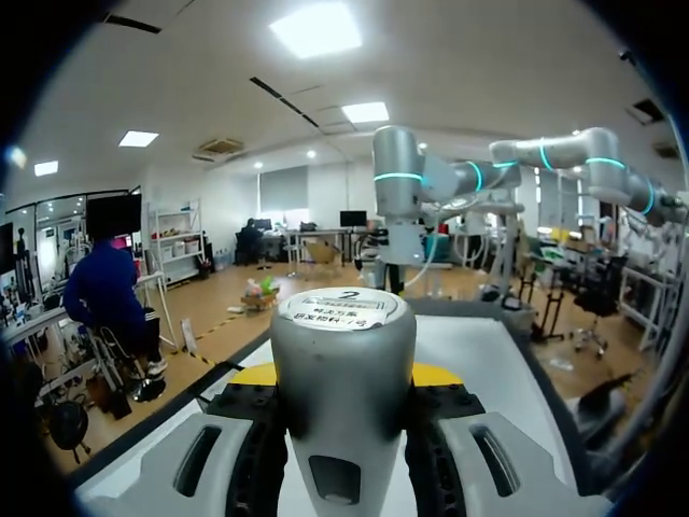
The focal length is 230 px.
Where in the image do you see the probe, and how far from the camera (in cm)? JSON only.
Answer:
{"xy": [341, 400], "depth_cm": 6.3}

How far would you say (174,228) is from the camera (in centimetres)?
369.9

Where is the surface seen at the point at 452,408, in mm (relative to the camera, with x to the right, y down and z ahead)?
(35, 48, 61)

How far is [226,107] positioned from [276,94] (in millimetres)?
709

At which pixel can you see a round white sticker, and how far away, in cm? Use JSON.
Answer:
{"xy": [339, 308], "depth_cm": 7.7}

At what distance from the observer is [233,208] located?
5063mm

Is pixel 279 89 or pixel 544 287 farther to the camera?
pixel 544 287

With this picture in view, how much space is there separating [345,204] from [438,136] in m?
2.62

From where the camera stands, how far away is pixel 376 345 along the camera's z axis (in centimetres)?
6.3

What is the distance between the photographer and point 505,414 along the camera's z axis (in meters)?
0.24

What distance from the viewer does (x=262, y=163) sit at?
4616 mm

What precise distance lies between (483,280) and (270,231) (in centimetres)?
487.7

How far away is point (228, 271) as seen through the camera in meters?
4.63

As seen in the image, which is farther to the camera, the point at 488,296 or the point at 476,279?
the point at 476,279

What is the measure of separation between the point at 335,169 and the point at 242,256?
10.285 ft

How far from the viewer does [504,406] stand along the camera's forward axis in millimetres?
254

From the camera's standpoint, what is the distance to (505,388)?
11.60 inches

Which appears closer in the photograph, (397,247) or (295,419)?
(295,419)

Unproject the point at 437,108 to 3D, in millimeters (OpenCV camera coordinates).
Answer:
(1233, -2238, 2472)
